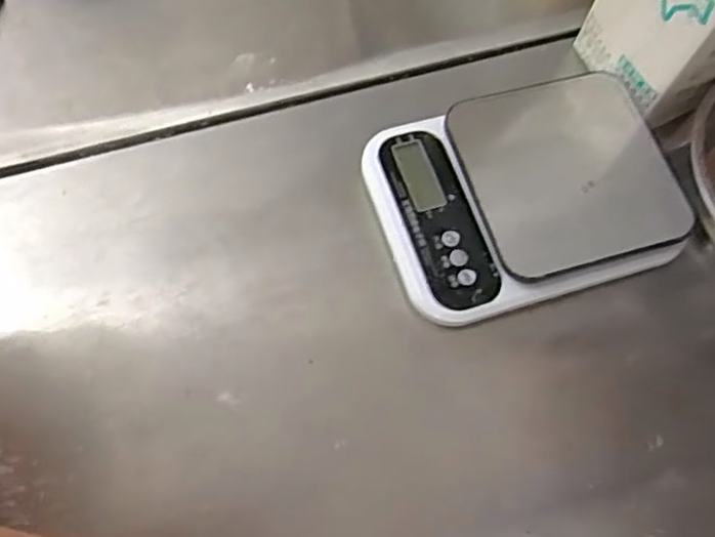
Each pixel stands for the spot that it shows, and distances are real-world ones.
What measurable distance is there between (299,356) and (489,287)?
0.422ft

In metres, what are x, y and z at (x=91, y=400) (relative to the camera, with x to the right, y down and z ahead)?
(-0.162, 0.080, 0.433)

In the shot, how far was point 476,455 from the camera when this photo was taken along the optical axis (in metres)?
0.439

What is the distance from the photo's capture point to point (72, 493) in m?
0.416

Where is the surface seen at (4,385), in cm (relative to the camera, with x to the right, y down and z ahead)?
(-21.4, 7.1, 43.0)

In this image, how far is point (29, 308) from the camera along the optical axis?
451 millimetres

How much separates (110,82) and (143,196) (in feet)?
0.316

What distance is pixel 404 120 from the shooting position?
1.654 feet

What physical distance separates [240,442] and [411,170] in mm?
211

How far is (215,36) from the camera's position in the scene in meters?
0.543

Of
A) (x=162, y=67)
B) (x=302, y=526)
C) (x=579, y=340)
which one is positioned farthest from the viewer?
(x=162, y=67)

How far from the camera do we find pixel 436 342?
0.460 meters

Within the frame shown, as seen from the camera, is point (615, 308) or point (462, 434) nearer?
point (462, 434)

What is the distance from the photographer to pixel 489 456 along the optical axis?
440 mm

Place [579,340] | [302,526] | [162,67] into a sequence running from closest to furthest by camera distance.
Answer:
[302,526]
[579,340]
[162,67]

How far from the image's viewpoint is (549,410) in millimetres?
454

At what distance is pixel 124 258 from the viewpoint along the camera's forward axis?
471 mm

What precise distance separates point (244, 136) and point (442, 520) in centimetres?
29.1

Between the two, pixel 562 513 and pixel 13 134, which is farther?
pixel 13 134

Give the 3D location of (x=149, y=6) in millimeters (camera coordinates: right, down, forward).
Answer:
(-164, -206, 558)

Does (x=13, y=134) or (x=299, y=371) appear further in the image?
(x=13, y=134)

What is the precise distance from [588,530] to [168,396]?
0.266m

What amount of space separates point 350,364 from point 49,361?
0.186 m
